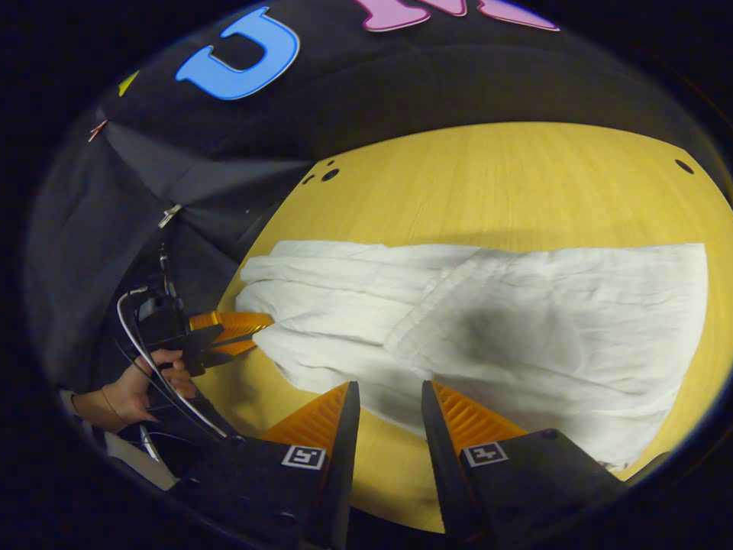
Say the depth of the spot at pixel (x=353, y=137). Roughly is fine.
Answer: 63 centimetres
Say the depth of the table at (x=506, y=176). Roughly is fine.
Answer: 31 centimetres
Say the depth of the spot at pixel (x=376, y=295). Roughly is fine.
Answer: 28 centimetres
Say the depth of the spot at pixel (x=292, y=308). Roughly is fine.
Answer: 34 centimetres
